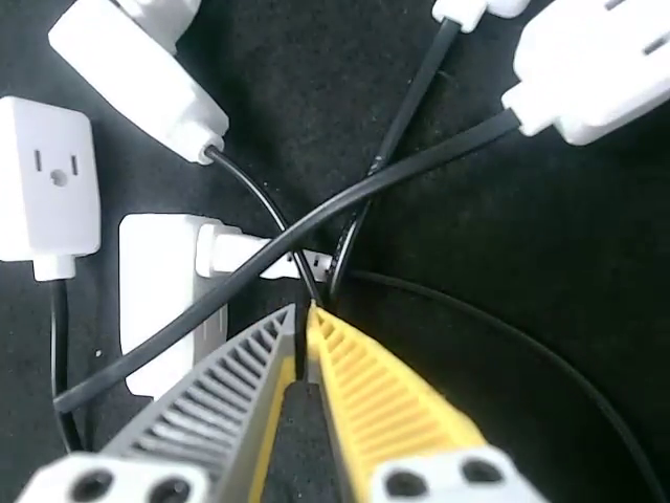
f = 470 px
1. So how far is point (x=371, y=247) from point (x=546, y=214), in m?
0.046
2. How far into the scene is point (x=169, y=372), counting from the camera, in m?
0.125
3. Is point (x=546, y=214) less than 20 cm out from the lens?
Yep.
